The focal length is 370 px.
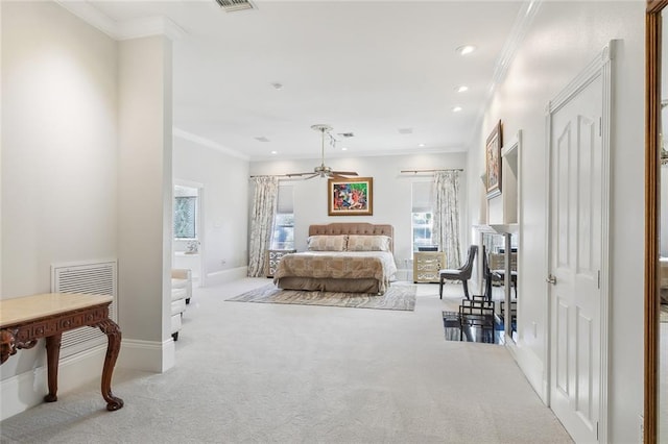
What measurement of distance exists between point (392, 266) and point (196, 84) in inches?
193

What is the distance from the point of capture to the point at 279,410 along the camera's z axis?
2.43m

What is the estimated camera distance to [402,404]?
2.50 m

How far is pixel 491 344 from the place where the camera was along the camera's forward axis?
379 cm

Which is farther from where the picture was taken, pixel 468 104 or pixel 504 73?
pixel 468 104

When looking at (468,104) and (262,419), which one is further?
(468,104)

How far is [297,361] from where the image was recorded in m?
3.31

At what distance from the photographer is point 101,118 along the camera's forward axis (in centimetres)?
306

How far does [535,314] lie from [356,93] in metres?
3.30

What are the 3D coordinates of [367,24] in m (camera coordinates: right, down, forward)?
(0.29, -1.67, 3.11)

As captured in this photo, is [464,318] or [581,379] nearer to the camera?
[581,379]

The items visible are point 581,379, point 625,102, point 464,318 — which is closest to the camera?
point 625,102

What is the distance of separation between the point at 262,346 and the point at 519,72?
3526 millimetres

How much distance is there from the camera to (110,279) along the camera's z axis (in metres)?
3.12

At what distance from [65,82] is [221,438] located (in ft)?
9.00

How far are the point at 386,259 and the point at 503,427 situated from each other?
195 inches

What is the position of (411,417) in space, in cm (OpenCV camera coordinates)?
(49, 124, 234)

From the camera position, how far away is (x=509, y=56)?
3.53 m

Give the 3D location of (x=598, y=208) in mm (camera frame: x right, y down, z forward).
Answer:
(1278, -63, 1782)

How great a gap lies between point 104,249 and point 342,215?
241 inches

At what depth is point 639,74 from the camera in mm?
1450

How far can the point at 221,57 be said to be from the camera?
3.75 m

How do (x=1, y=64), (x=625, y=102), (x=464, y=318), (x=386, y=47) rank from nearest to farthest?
(x=625, y=102)
(x=1, y=64)
(x=386, y=47)
(x=464, y=318)
